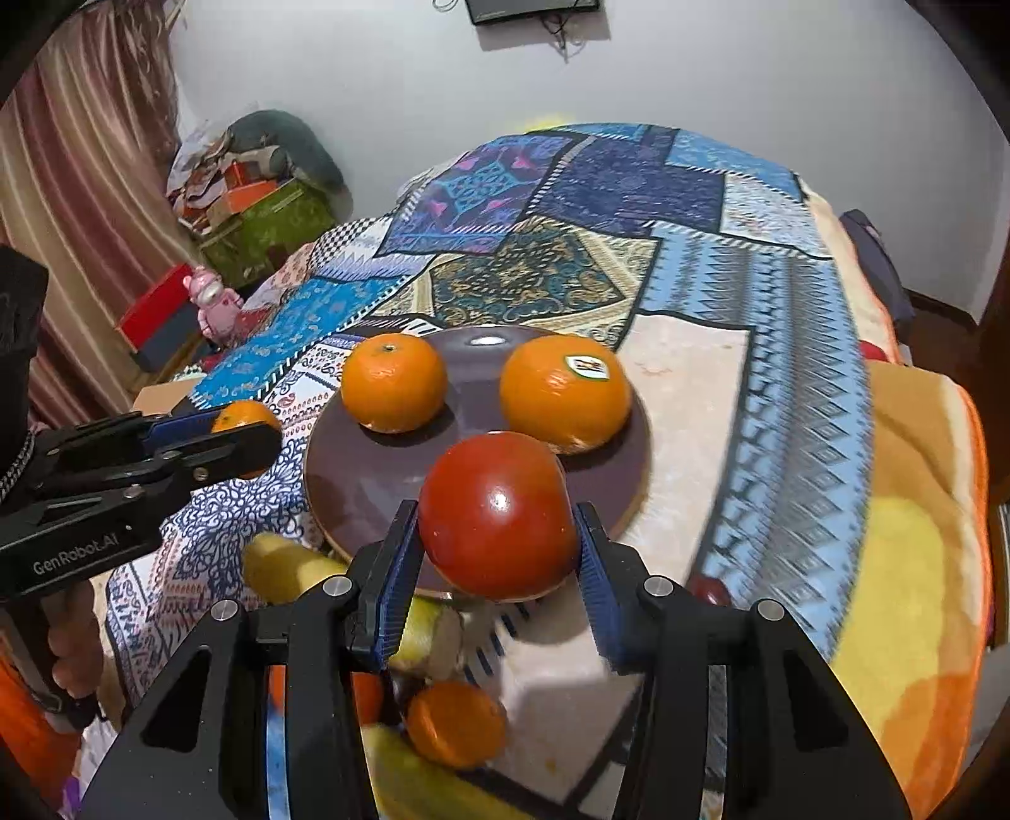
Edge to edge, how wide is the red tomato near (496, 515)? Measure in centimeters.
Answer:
~4.1 centimeters
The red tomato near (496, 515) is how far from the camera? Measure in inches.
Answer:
~3.5 inches
